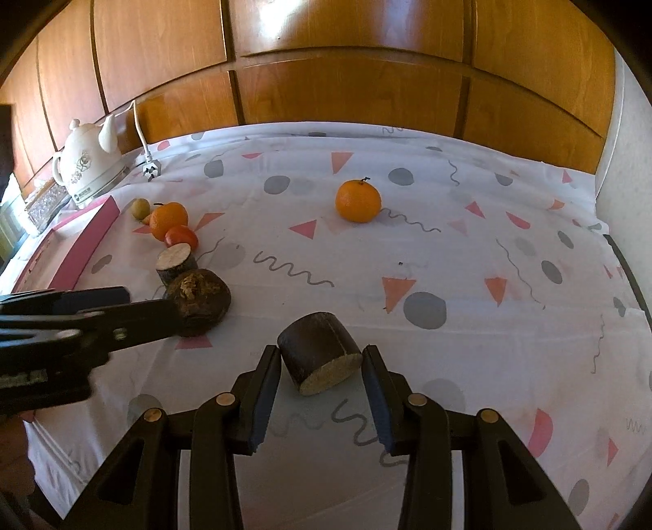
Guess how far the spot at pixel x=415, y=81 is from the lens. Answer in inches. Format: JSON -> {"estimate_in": 10.9}
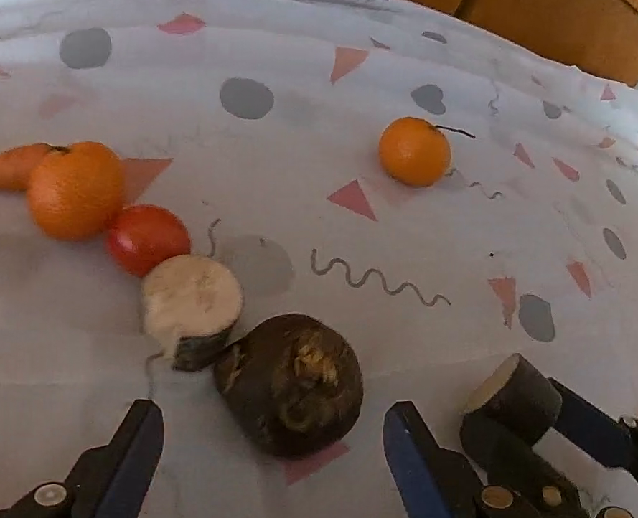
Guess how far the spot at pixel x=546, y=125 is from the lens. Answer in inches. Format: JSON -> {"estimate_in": 13.6}
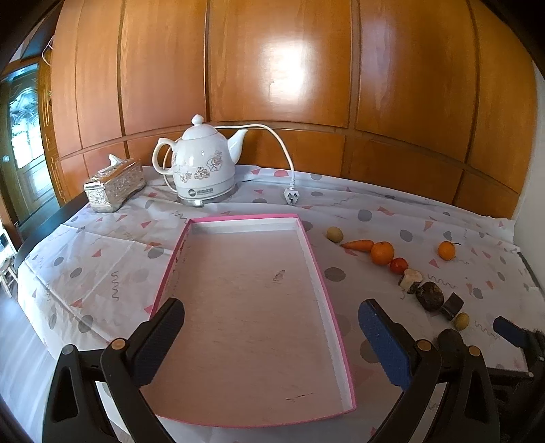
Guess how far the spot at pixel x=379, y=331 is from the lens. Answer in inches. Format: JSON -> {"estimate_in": 3.1}
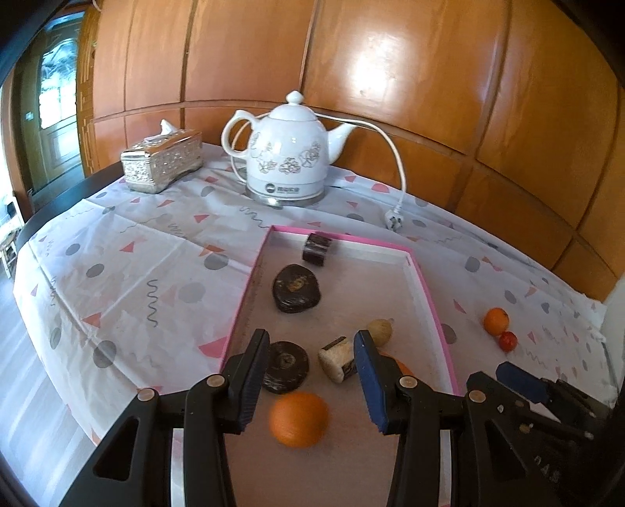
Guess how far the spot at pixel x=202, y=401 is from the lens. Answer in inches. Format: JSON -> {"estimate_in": 2.5}
